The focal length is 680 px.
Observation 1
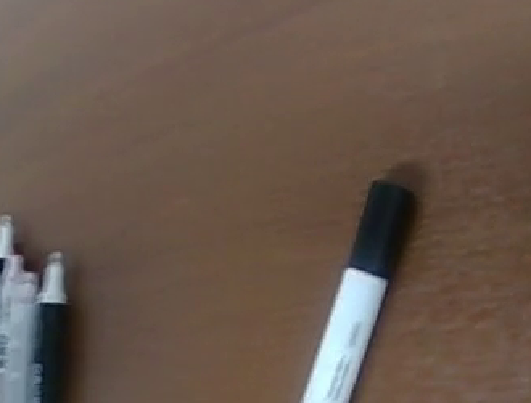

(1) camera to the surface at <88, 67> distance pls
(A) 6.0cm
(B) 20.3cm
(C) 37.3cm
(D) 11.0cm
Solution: C
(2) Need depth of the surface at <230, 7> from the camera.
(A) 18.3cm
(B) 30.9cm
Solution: B
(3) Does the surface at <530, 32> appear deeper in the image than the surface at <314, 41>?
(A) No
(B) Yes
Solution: A
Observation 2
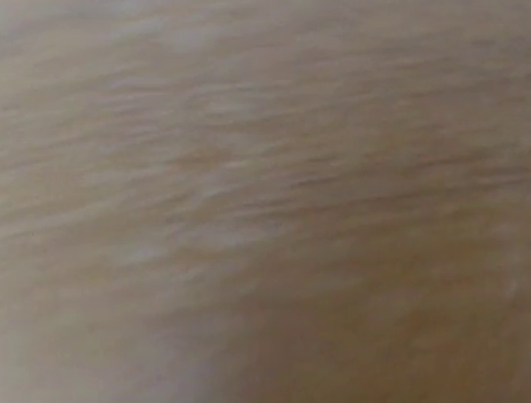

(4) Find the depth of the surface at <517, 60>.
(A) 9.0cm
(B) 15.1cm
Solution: A
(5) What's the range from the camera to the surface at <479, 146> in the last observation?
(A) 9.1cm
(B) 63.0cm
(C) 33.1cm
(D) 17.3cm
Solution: A
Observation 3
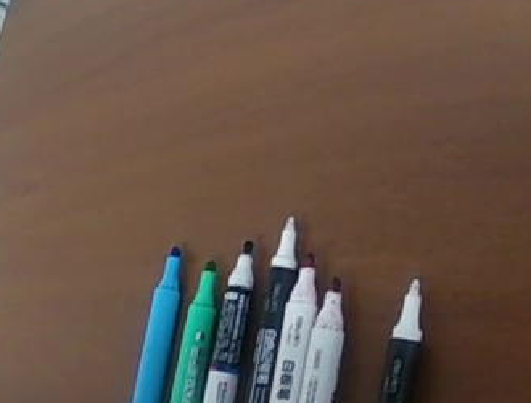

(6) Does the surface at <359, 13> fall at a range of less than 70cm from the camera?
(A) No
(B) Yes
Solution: B
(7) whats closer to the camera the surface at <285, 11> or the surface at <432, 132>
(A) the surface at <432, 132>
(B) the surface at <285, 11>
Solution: A
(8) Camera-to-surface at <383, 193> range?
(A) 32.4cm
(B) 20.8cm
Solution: A
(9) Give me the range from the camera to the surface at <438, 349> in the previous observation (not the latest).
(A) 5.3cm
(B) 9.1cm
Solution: B
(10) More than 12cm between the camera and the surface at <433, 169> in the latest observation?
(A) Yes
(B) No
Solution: A
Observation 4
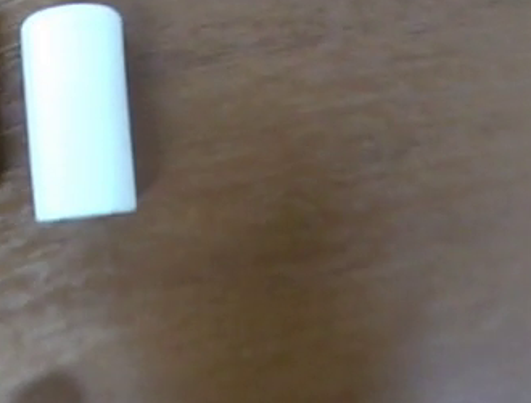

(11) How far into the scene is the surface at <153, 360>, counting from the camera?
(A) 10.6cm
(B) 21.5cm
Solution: A
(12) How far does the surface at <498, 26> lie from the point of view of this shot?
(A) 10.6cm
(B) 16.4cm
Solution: A
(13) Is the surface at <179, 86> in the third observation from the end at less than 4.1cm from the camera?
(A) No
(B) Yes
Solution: A
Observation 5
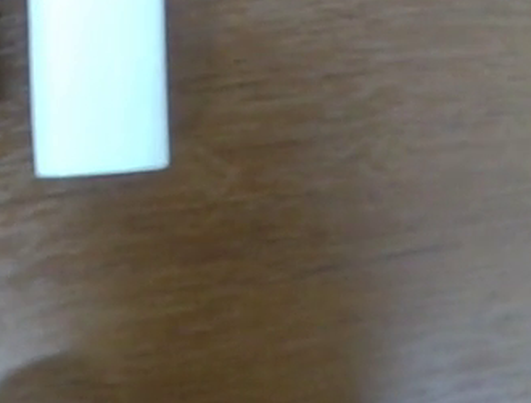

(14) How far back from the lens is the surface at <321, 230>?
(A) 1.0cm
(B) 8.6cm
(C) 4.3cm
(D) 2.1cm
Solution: B
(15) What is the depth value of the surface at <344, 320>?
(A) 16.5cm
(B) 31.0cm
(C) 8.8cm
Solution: C
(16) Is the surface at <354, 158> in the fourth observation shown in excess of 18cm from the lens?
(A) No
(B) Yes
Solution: A
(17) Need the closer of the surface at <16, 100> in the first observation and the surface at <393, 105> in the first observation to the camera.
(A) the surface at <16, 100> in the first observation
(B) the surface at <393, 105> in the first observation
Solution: B
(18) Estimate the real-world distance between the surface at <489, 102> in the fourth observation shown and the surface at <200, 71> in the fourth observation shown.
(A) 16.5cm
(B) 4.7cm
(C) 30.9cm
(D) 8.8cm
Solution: B
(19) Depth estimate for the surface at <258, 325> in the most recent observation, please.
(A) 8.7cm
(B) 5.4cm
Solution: A
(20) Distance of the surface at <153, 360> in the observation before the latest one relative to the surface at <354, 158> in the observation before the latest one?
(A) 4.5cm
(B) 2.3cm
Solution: A
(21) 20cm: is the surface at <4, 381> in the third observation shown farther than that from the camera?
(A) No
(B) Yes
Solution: B
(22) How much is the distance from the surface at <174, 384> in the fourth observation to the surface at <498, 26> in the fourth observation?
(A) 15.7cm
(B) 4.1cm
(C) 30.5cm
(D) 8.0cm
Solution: D
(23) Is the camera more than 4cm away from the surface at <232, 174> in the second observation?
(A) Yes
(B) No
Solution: A
